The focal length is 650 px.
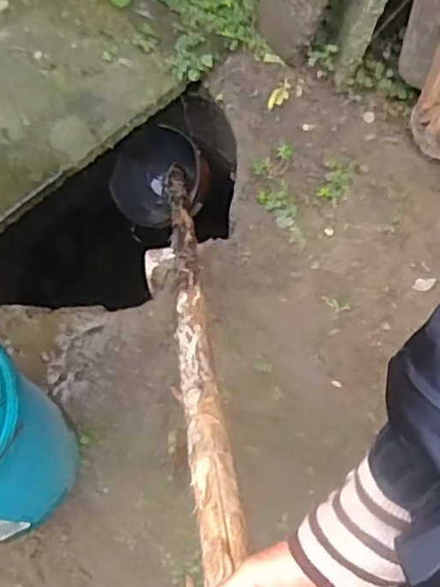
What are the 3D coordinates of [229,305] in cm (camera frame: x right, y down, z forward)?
(2.8, 2.5, 127.1)

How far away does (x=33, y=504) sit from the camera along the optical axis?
1.063 m

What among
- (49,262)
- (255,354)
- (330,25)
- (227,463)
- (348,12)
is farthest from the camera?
(49,262)

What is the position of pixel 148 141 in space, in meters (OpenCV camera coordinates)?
(-0.143, -0.329, 1.457)

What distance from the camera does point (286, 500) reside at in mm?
1088

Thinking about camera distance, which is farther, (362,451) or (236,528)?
(362,451)

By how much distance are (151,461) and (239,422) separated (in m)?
0.169

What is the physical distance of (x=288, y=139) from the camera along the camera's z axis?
1399 millimetres

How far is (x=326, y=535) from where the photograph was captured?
39.3 centimetres

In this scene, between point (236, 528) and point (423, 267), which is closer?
point (236, 528)

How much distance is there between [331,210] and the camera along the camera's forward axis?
1.340 metres

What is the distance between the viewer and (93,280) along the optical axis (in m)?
2.201

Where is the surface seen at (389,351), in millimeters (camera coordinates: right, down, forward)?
(314, 107, 1141)

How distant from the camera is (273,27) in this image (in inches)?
58.31

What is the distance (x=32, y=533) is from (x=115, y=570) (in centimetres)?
15.5

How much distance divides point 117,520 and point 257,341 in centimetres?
39.3

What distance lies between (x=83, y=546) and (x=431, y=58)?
1117mm

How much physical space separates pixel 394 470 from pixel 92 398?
3.096ft

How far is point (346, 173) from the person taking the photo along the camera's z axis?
1344 millimetres

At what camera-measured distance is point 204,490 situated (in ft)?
1.740

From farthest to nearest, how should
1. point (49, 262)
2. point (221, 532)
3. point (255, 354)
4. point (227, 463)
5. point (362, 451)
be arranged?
point (49, 262) > point (255, 354) > point (362, 451) > point (227, 463) > point (221, 532)

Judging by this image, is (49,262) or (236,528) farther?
(49,262)

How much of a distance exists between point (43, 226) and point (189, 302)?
132.7cm
